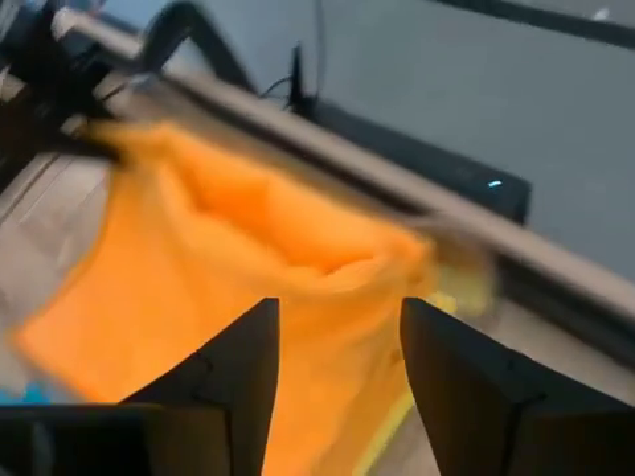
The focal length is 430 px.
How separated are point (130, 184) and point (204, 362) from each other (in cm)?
21.2

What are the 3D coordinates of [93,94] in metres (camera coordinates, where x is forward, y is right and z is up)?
(0.243, -0.129, 0.083)

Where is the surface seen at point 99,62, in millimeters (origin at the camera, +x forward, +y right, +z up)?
(482, -249, 200)

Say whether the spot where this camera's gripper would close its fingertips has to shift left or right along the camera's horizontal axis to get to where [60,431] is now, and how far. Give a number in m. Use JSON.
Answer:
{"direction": "left", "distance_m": 0.029}

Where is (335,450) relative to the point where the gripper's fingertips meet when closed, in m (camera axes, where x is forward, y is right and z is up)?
(0.092, 0.000, -0.081)

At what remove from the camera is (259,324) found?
0.088 meters

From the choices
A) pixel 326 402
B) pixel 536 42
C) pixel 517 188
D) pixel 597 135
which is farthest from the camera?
pixel 536 42

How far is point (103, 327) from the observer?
0.241 m

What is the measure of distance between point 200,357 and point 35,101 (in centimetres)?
22.0

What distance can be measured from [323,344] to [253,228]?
0.074 meters

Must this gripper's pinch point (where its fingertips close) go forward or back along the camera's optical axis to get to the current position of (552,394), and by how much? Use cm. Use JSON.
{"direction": "back", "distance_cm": 4.8}

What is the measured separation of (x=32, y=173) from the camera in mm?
457

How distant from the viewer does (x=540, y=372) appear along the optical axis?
68 mm

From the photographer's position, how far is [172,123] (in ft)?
1.368

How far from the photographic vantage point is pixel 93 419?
34 mm

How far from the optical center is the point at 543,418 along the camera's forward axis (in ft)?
0.187

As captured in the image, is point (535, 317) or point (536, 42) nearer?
point (535, 317)

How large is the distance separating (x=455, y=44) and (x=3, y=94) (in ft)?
4.112

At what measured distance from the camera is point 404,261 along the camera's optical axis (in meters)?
0.202

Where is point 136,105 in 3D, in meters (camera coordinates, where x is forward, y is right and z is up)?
(0.448, -0.191, 0.140)

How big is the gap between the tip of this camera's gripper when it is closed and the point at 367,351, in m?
0.106

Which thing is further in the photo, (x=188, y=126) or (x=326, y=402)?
(x=188, y=126)

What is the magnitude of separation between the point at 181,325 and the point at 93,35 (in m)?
0.395

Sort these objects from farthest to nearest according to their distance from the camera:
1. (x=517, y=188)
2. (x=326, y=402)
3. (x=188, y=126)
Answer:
(x=517, y=188), (x=188, y=126), (x=326, y=402)

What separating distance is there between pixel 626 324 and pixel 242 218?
8.34 inches

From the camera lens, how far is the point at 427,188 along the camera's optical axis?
295mm

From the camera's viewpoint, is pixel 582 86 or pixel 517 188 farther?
pixel 582 86
